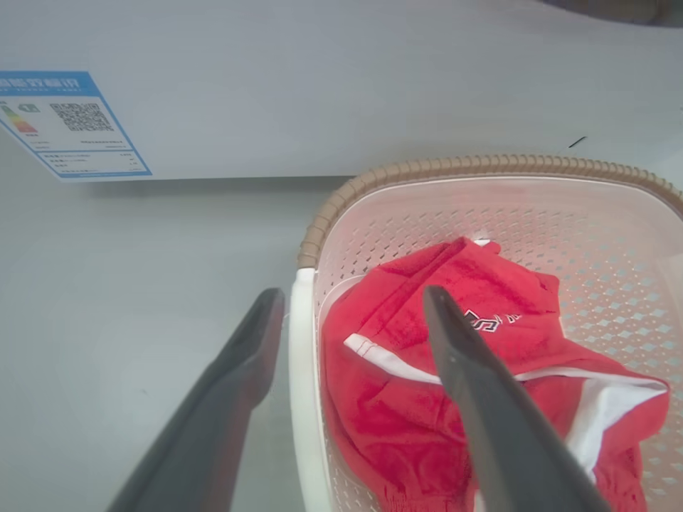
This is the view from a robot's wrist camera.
camera depth of the surface at x=167, y=180: 340 millimetres
the surface at x=307, y=79 z distance from camera: 215 millimetres
straight-line distance the surface at x=307, y=79 to the surface at x=235, y=106: 52 millimetres
the surface at x=235, y=106 or the surface at x=573, y=427 farther away: the surface at x=235, y=106
the surface at x=65, y=450 vs the surface at x=292, y=24 nearer camera: the surface at x=292, y=24
distance from camera to the surface at x=615, y=291: 277 millimetres
